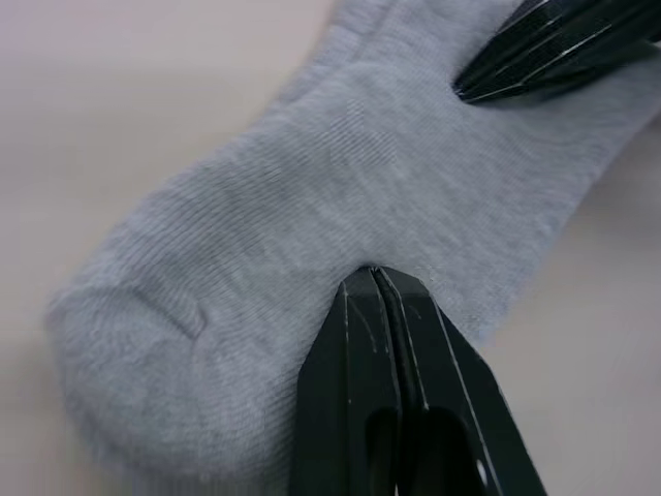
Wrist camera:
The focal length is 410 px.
Looking at this photo, what's the depth of the surface at (350,222), in centimeters?
Answer: 9.2cm
how far away is the surface at (266,244) from the camera in this shot
Give it in centimeters.
Answer: 8.5cm
depth of the surface at (507,29)
Give it in centimeters.
Answer: 11.4cm
What's the length of the vector from the surface at (225,185) to the surface at (507,29), in centimeters?
Answer: 9.3cm
